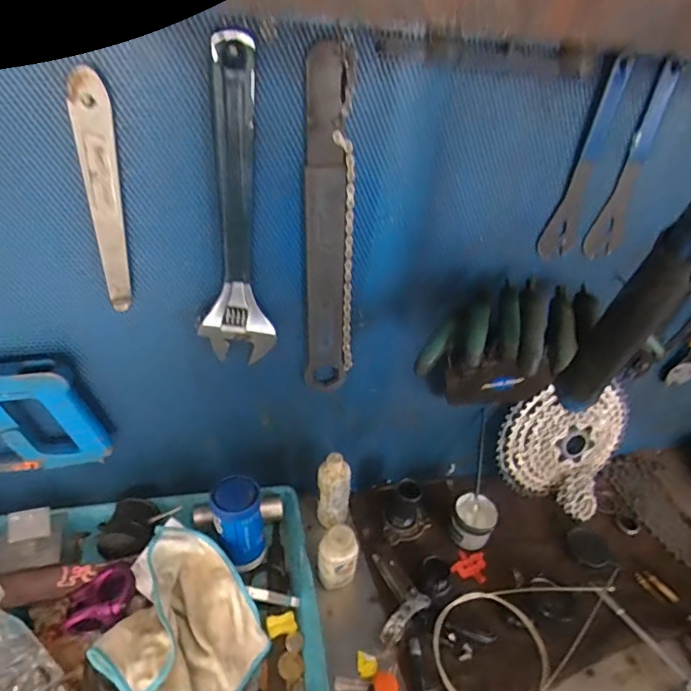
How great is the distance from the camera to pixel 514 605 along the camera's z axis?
609mm

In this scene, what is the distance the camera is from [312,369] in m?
0.589

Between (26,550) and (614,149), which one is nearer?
(614,149)

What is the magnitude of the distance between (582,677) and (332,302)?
1.597ft

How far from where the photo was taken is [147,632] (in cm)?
51.4

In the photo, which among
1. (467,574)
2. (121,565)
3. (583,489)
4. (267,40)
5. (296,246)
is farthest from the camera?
(583,489)

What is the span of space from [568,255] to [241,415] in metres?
0.406

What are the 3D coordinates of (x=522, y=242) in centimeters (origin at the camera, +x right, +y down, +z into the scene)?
(18.7, -10.9, 55.4)

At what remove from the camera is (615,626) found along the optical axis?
2.006 feet

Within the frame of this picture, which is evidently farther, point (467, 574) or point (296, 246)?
point (467, 574)

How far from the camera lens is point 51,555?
561mm

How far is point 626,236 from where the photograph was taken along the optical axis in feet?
1.848

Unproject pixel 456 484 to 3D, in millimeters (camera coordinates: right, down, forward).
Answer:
(163, 204, 765)

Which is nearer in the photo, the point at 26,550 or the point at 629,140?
the point at 629,140

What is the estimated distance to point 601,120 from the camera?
19.24 inches

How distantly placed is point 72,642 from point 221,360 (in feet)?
1.076

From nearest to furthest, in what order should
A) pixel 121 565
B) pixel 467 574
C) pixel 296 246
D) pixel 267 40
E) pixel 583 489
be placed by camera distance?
pixel 267 40 < pixel 296 246 < pixel 121 565 < pixel 467 574 < pixel 583 489

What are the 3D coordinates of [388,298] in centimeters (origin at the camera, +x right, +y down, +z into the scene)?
(4.6, -5.0, 56.1)

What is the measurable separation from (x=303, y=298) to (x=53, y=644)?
17.44 inches

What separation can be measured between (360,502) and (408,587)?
5.03 inches

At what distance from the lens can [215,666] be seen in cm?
49.6

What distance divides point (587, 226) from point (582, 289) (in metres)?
0.066

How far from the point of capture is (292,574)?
0.611 m
